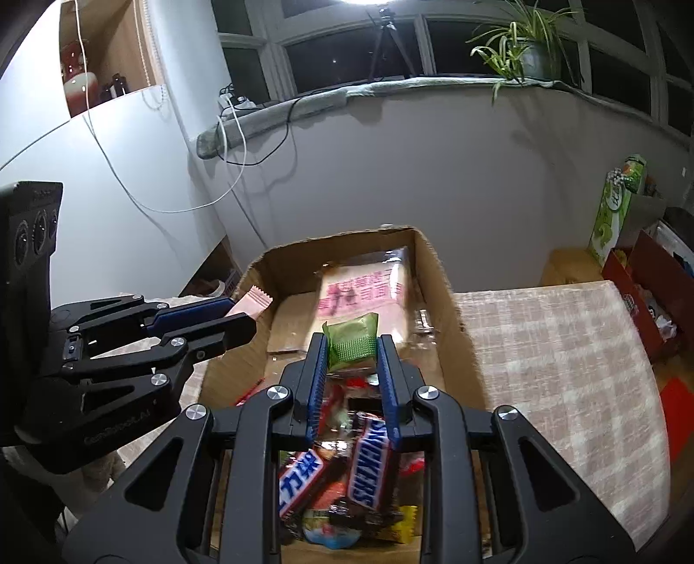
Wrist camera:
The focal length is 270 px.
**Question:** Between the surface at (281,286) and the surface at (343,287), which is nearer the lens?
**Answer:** the surface at (343,287)

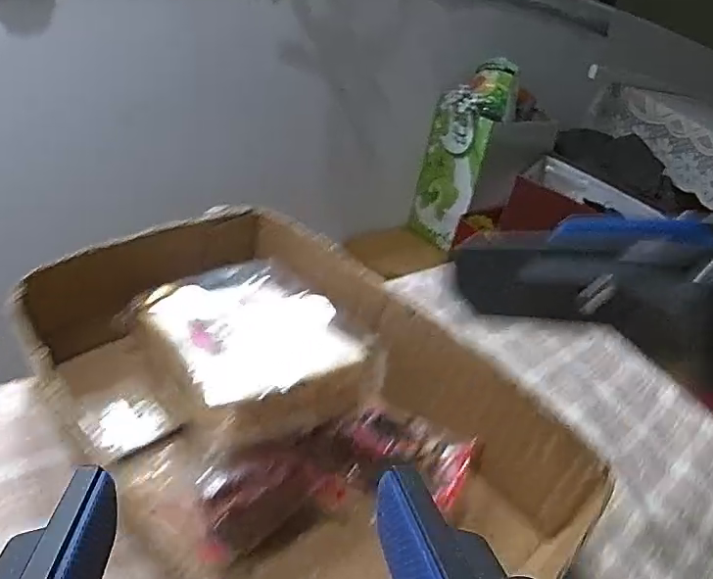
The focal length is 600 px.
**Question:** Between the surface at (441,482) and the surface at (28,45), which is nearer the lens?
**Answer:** the surface at (441,482)

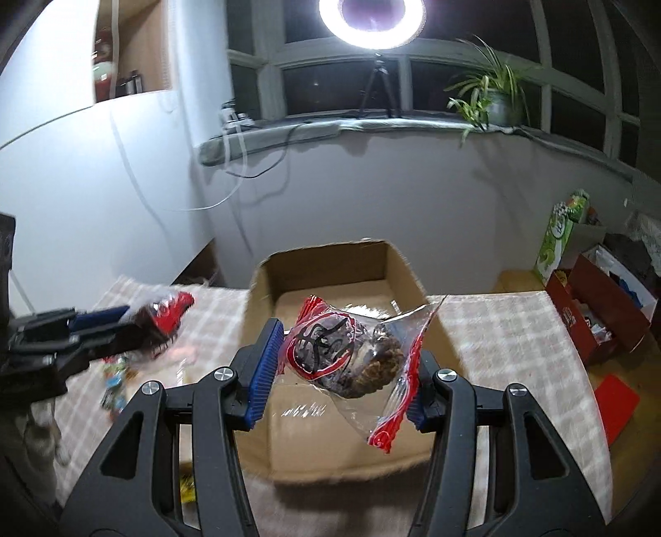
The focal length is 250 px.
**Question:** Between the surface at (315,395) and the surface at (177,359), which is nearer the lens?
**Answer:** the surface at (315,395)

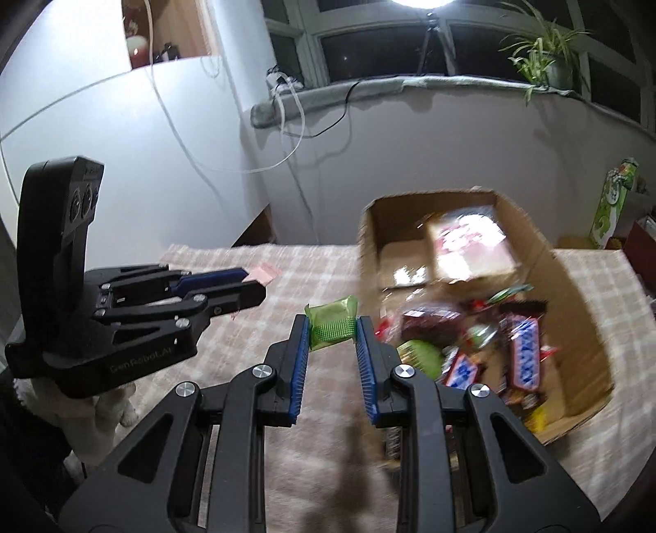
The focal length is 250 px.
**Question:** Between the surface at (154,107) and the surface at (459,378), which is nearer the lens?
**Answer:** the surface at (459,378)

